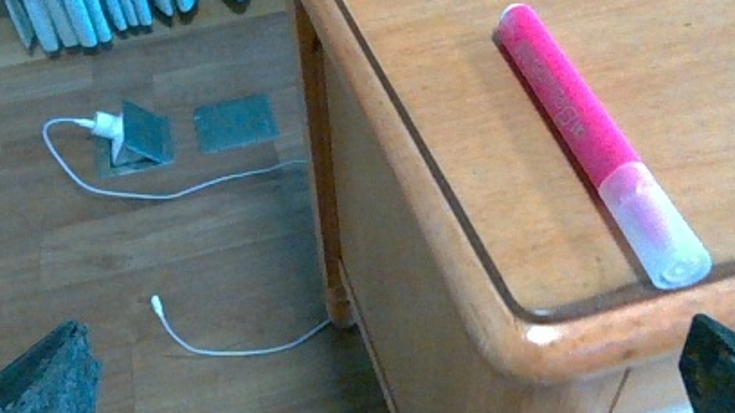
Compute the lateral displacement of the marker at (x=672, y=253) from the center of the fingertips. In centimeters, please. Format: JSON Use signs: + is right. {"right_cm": 8.9}
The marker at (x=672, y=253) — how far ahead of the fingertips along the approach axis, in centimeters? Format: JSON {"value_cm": 8.3}
